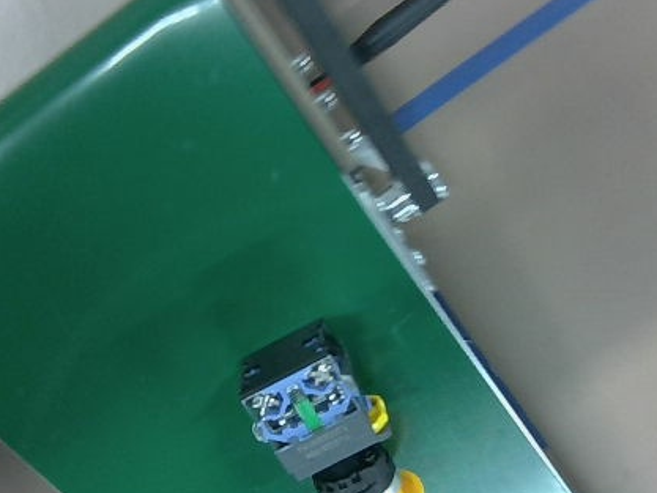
Q1. How far is the spot at pixel (549, 418) from me, looking through this camera?
A. 0.192 m
B. 0.369 m
A1. B

Q2. How far is the spot at pixel (618, 479) from me, looking through this camera?
A. 0.847 m
B. 0.388 m
A2. B

Q3. How far is the spot at pixel (101, 372) from me, looking through this camera?
A. 0.421 m
B. 0.252 m
A3. B

Q4. How far is the spot at pixel (478, 221) from me, looking through this camera?
A. 0.159 m
B. 0.330 m
C. 0.077 m
A4. B

Q5. How far is the spot at pixel (429, 474) from me, looking through this camera?
A. 0.284 m
B. 0.482 m
A5. A

Q6. How far is the spot at pixel (101, 137) from me, looking through this camera?
A. 0.120 m
B. 0.228 m
C. 0.434 m
A6. B

Q7. How far back from the lens is the spot at pixel (399, 367)?
A. 0.163 m
B. 0.268 m
A7. B

Q8. What is the direct line distance between the spot at pixel (101, 372) and the spot at pixel (101, 137)?
A. 0.081 m
B. 0.169 m
A8. A

